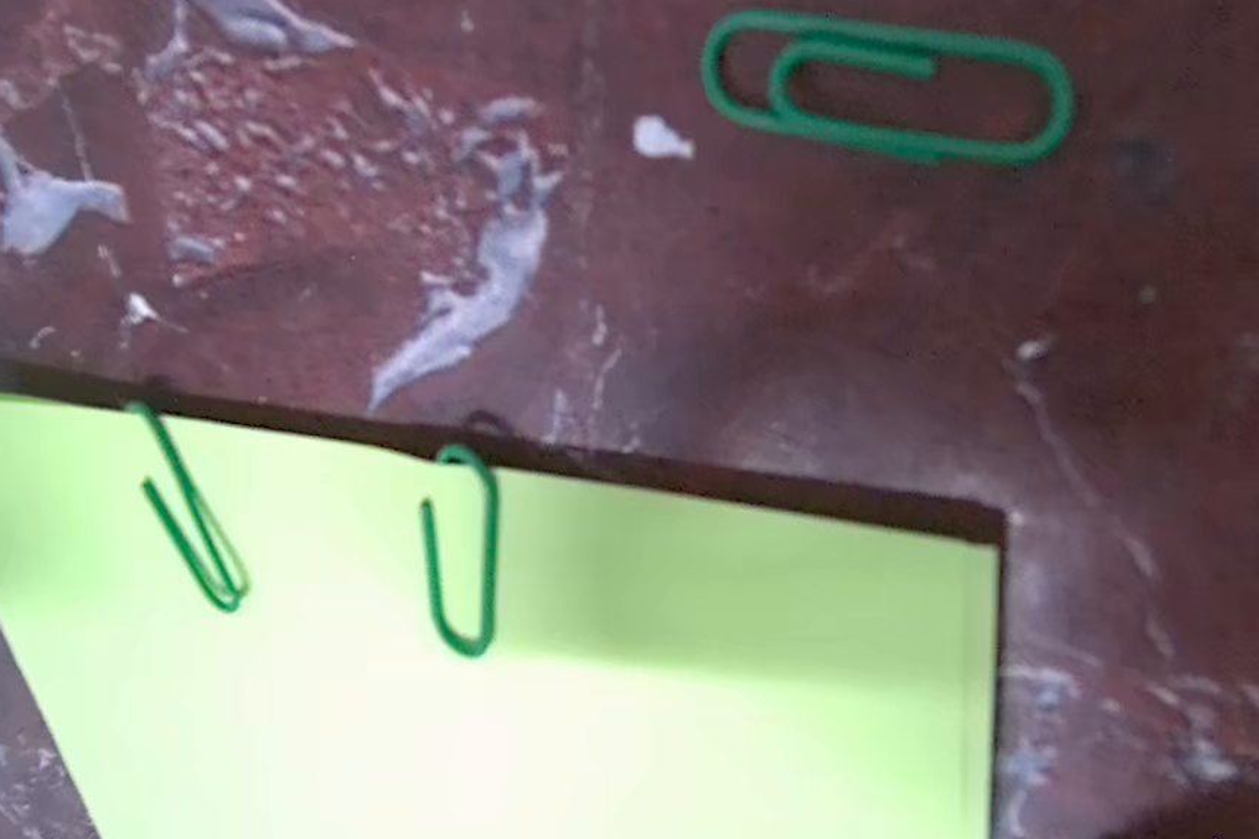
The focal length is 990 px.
Next: overall length of the green paperclip at (894,50). Answer in cm. Return JSON. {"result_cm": 2.9}
Not the pixel distance, the real one: how far is the green paperclip at (894,50) from the yellow document at (699,772)? Answer in cm. Return JSON. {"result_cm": 7.5}
